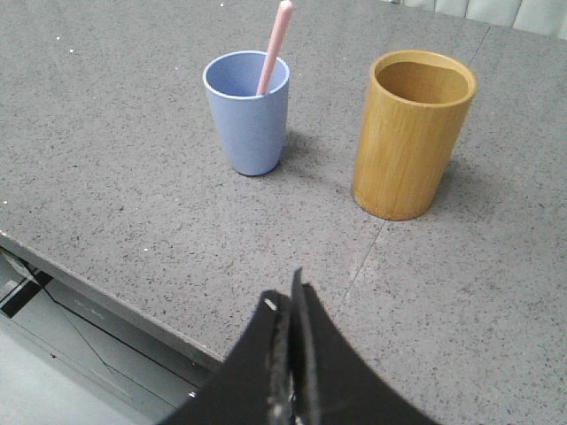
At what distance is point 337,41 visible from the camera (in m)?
0.644

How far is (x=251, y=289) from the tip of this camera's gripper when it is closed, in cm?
25.3

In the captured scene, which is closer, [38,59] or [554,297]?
[554,297]

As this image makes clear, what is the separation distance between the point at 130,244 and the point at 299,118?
244 millimetres

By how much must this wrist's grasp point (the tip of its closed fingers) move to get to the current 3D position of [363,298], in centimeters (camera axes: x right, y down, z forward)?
(6.5, 4.7, 24.0)

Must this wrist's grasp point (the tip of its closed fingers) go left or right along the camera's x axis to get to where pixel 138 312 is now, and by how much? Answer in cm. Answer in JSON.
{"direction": "left", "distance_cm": 11.7}

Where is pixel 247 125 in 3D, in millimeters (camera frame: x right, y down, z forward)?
(-30, -69, 388)

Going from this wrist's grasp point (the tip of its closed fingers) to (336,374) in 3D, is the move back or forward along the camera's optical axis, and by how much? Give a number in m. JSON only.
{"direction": "back", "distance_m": 0.042}

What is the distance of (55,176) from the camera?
0.460m

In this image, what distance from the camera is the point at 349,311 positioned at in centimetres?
35.0

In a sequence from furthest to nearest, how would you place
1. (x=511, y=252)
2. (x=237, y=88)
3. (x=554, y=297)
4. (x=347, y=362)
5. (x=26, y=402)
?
(x=26, y=402) > (x=237, y=88) > (x=511, y=252) > (x=554, y=297) > (x=347, y=362)

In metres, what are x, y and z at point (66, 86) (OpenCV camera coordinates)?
(-0.278, -0.151, 0.573)

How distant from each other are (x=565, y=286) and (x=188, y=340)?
1.012 feet

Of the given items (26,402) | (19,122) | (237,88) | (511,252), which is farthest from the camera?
(26,402)

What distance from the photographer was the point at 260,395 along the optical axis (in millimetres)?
68

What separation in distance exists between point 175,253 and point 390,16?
528mm

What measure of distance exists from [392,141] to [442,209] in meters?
0.113

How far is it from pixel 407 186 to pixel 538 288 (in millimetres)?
133

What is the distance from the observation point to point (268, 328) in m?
0.091

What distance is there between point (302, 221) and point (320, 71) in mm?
267

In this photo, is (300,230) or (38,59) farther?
(38,59)

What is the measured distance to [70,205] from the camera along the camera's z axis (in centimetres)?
43.1

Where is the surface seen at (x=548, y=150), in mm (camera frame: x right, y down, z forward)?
(289, -55, 475)

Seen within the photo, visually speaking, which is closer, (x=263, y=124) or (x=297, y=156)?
(x=263, y=124)

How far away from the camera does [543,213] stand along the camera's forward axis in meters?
0.415

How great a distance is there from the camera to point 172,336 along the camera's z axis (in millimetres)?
344

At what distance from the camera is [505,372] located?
1.036 feet
